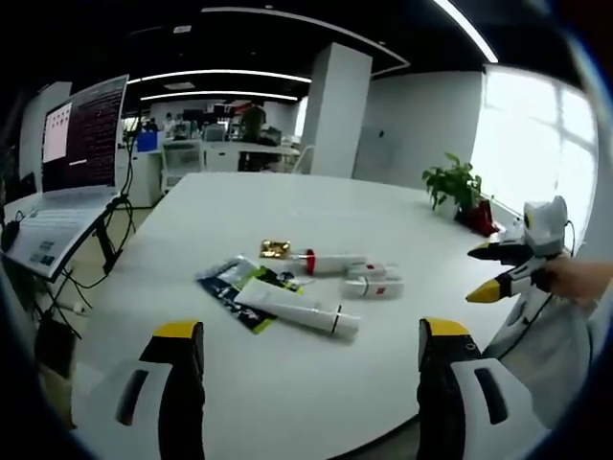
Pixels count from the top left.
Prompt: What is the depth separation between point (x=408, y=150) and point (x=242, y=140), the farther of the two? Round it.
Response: Point (x=242, y=140) is farther by 0.8 metres.

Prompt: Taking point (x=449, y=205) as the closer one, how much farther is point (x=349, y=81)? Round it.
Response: My estimate is 1.5 metres.

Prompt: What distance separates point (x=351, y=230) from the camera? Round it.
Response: Somewhere near 0.6 metres.

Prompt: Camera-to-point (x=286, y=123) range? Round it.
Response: Depth: 5.6 metres.

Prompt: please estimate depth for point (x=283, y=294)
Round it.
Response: Point (x=283, y=294) sits about 0.3 metres away.

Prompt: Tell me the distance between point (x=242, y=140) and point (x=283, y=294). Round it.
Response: roughly 4.0 metres

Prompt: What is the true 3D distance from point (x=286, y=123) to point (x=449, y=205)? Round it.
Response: About 5.9 metres.

